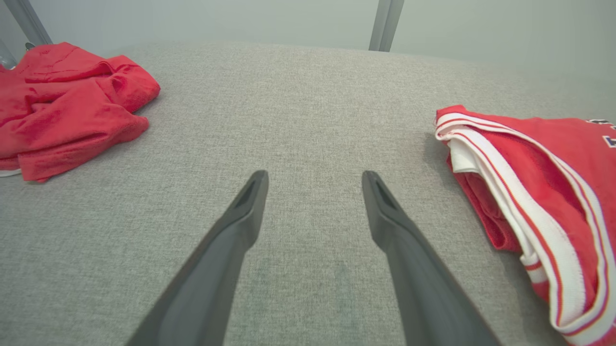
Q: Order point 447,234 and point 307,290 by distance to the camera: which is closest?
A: Point 307,290 sits closer.
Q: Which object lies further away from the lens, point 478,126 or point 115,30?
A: Point 115,30 is farther.
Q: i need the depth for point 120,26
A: Depth: 22.9 inches.
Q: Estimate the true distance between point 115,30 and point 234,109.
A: Looks like 25.4 inches.
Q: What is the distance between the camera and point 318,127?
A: It's 8.4 inches away.
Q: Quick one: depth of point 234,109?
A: About 8.8 inches from the camera.
